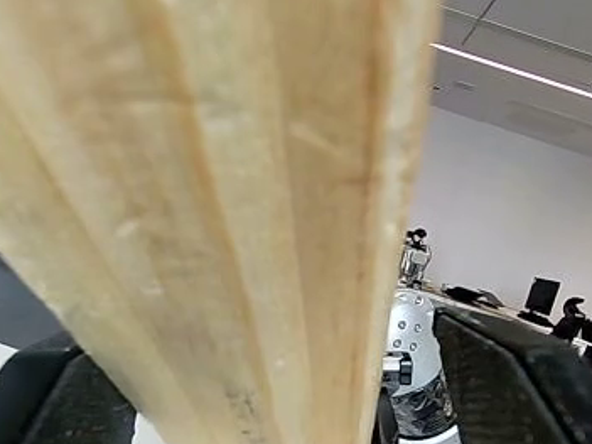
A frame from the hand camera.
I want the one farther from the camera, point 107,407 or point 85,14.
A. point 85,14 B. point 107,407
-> B.
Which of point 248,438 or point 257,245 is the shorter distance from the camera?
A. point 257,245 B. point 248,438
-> A.
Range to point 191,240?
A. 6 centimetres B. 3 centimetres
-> A.
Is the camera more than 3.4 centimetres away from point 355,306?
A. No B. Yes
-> B.
